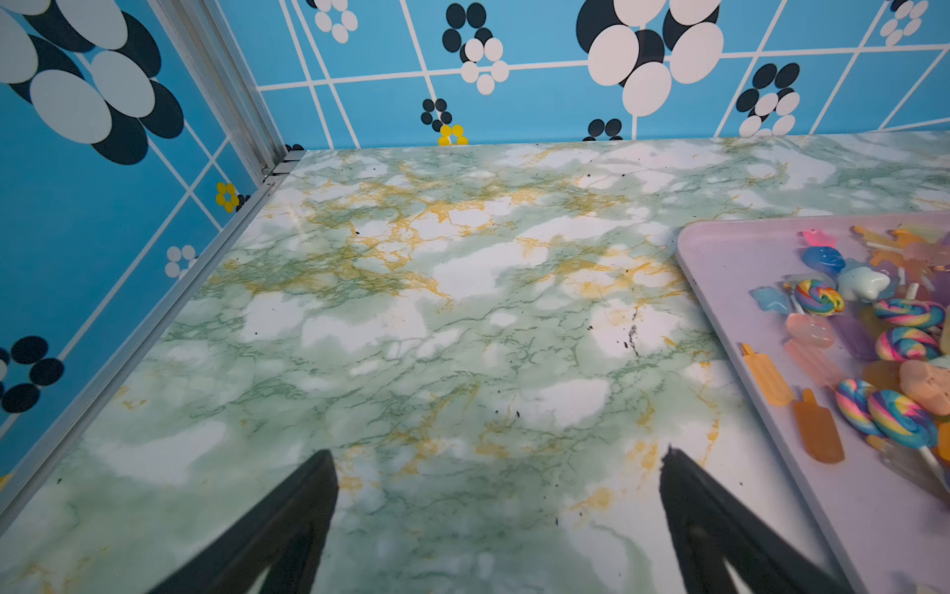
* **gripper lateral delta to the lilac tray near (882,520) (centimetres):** 17 right
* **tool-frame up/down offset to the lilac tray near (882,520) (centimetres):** 7 down
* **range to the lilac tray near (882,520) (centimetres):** 15
